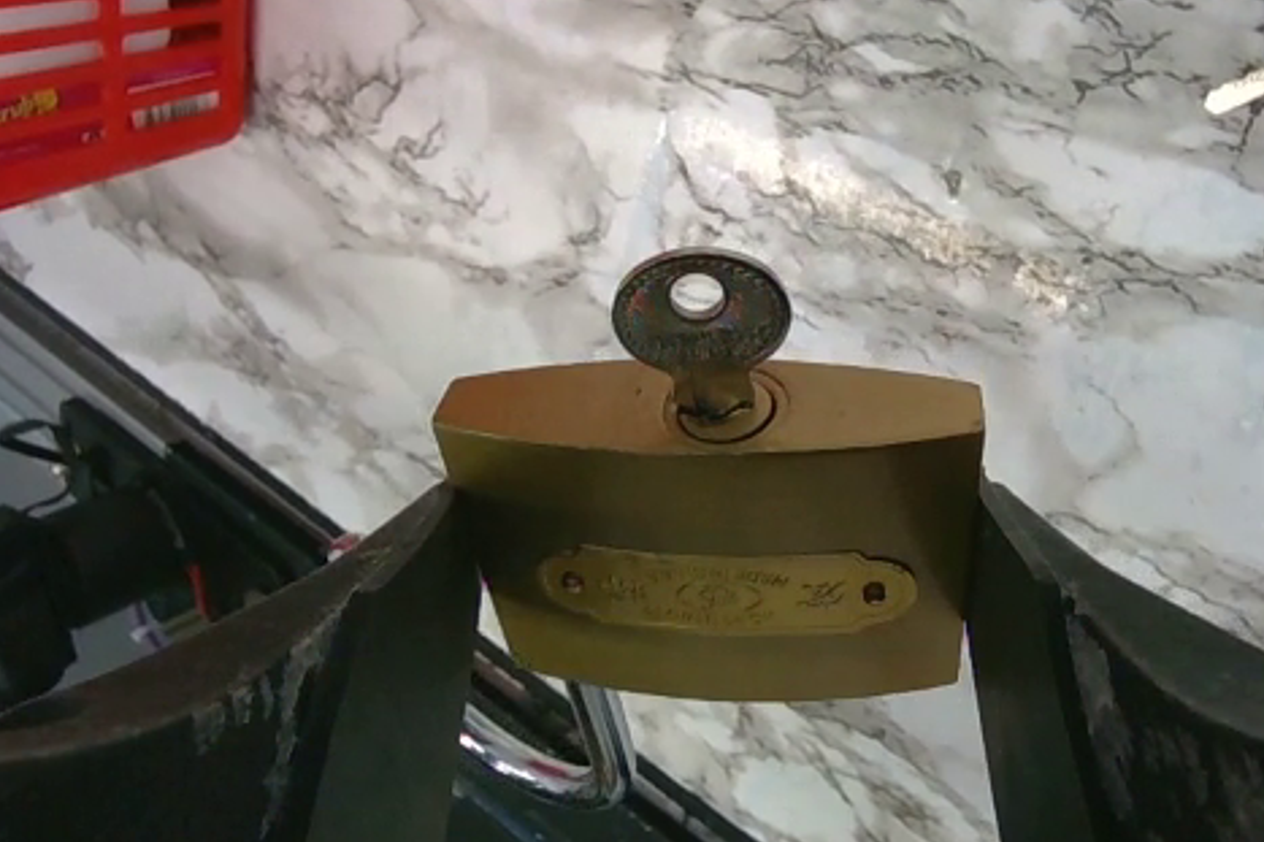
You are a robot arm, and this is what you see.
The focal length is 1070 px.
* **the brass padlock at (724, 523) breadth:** 7 cm.
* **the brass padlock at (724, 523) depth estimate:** 13 cm.
